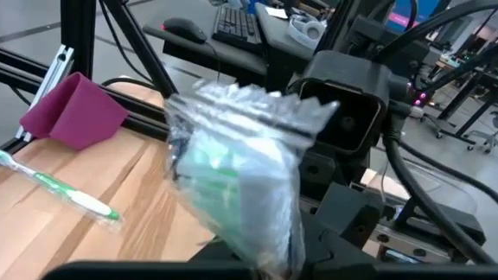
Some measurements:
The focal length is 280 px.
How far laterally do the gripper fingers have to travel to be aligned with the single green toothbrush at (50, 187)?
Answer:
249 millimetres to the left
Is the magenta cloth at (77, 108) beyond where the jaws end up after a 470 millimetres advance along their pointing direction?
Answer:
No
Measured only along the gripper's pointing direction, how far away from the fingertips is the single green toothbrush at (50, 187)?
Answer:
About 217 millimetres
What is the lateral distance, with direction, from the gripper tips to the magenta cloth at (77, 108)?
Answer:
242 millimetres to the left
